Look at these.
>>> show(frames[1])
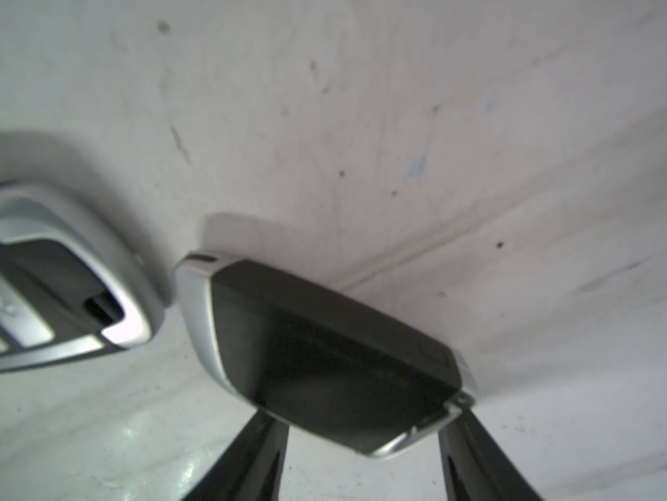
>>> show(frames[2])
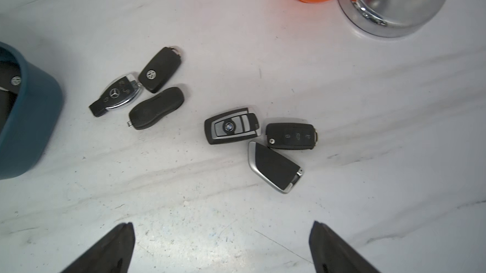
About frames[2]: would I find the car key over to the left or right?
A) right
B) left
B
